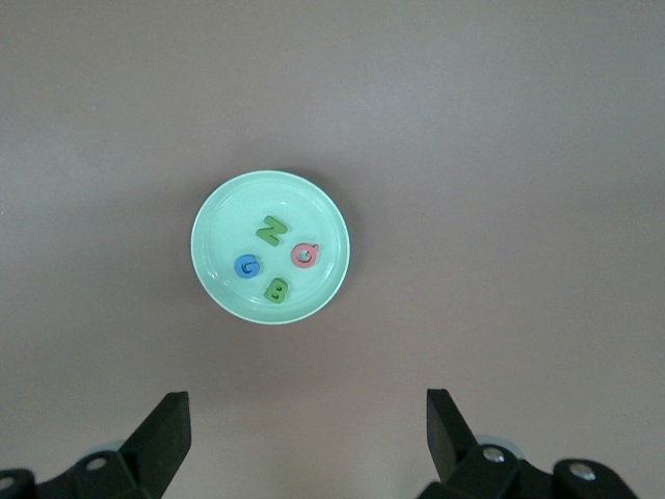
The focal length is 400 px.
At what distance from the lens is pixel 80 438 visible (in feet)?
1.96

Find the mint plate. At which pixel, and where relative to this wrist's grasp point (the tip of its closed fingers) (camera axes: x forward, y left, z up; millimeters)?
(218,224), offset (349, 137, 94)

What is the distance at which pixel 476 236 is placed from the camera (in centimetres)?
53.0

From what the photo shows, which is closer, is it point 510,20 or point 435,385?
point 510,20

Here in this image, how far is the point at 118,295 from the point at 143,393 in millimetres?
152

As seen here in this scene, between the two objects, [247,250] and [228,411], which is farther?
[228,411]

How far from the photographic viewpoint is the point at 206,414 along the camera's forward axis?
0.59m

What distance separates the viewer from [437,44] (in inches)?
18.50

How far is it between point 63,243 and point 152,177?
15.1 cm

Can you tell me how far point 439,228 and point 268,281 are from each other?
23.5cm

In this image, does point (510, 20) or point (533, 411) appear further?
point (533, 411)

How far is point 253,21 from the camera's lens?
1.510ft

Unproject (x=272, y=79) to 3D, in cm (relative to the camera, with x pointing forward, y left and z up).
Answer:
(47.6, 7.4, 20.4)

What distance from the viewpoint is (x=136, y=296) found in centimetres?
54.2

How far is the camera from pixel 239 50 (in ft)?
1.53

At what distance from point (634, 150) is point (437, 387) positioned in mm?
408

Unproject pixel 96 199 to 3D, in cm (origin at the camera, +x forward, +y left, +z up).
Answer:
(50.8, 30.4, 6.6)

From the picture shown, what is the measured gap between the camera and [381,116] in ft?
1.61
